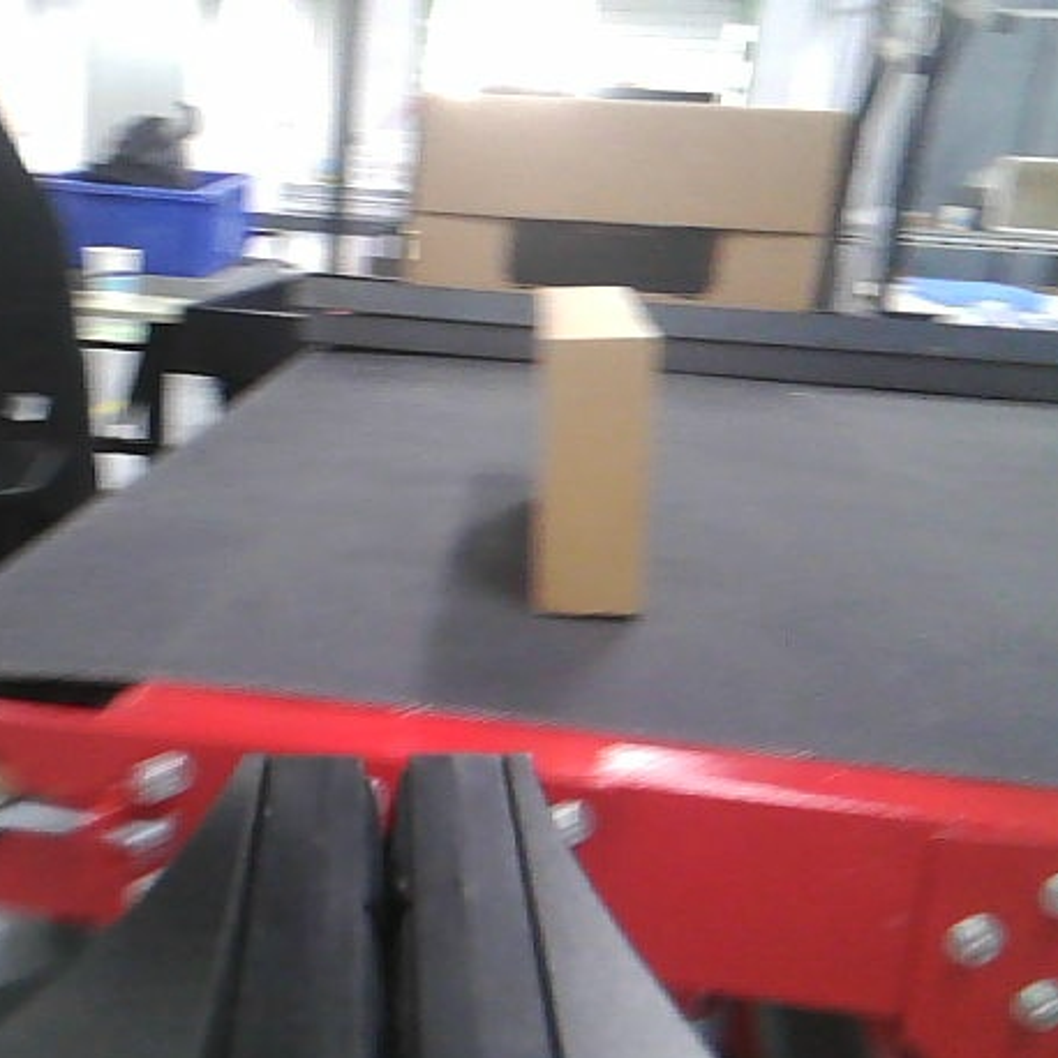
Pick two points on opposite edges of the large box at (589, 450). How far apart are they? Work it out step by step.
Real size ≈ 5.4 cm
Endpoints: (539, 449), (652, 453)
Apparent size = √((652 - 539)² + (453 - 449)²) = 113 px
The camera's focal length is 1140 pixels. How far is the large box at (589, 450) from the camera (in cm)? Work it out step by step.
Distance from the camera = focal length × real size / apparent size = 1140 × 5.4 / 113 = 54.5 cm
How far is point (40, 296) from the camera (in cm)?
116.2
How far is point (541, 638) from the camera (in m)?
0.577
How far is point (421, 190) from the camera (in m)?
1.274
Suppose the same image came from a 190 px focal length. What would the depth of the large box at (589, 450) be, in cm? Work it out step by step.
Distance from the camera = focal length × real size / apparent size = 190 × 5.4 / 113 = 9.1 cm
